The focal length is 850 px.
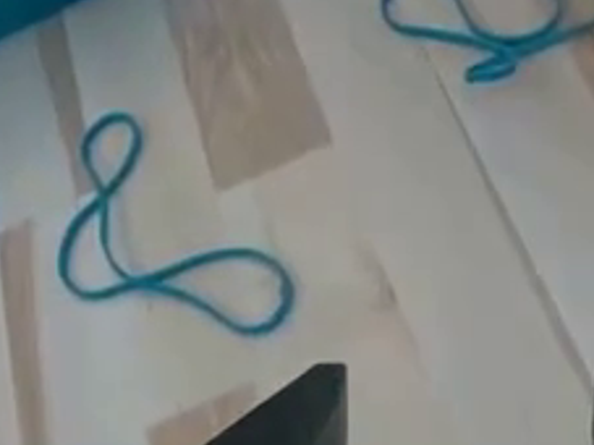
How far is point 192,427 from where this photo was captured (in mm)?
275

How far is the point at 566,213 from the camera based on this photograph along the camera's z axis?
0.866 feet

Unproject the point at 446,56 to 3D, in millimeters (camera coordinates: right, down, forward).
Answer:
(55, -60, 309)

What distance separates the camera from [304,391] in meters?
0.10

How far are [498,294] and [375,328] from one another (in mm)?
40

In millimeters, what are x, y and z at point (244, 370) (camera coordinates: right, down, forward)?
(-16, 48, 278)

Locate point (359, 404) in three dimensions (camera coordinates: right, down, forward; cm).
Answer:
(2.0, 5.6, 25.9)

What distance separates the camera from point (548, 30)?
0.30 metres

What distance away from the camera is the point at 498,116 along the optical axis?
0.950 feet

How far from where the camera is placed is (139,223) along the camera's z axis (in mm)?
320

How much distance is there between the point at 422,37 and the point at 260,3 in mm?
74

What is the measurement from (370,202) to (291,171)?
0.03 meters

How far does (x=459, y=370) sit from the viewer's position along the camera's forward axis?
0.25 metres

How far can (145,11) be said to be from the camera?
0.37m

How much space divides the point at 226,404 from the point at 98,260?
79 millimetres

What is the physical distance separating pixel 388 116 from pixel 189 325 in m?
0.10

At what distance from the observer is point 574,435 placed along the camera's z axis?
0.763 ft

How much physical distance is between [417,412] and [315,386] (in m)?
0.16
